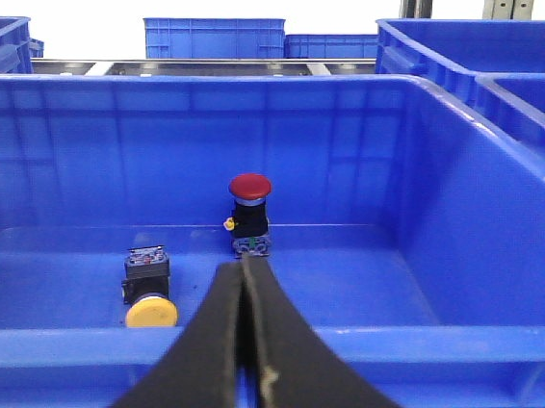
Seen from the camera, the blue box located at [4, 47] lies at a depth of 0.544 m.
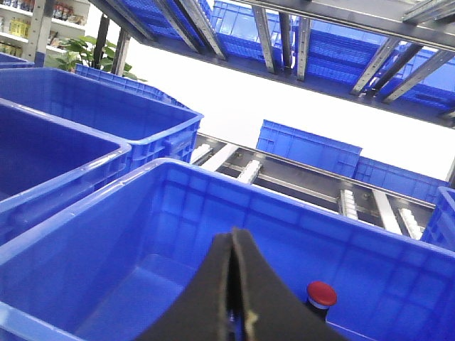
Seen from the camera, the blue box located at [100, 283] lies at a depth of 0.375 m.
